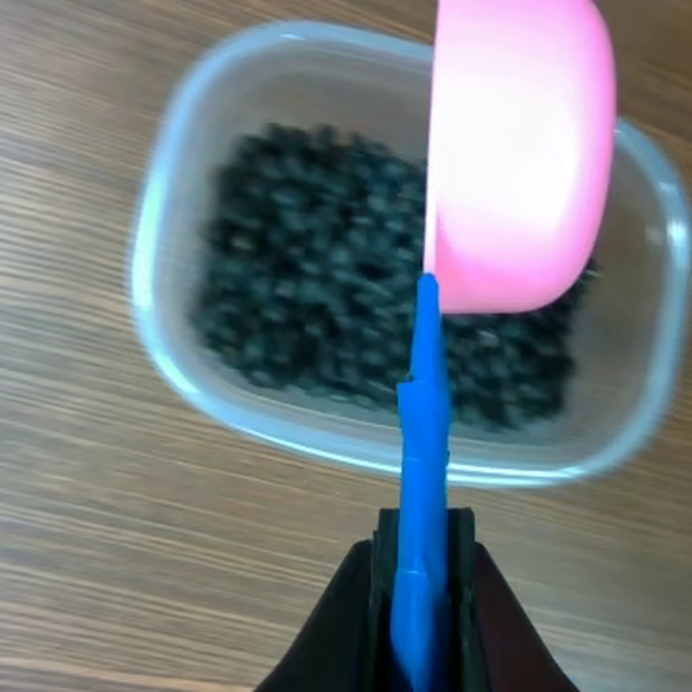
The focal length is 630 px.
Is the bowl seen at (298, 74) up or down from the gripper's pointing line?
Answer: up
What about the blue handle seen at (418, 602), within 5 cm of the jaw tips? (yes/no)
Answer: yes
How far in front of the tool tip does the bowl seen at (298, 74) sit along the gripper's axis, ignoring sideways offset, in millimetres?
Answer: approx. 125 mm
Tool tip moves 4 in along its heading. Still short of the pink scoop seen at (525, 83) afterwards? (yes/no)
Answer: no
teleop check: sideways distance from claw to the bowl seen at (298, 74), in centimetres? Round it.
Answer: left 4 cm
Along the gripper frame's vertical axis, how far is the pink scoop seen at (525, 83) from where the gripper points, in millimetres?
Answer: up 67 mm
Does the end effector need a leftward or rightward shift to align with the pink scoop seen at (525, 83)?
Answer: right
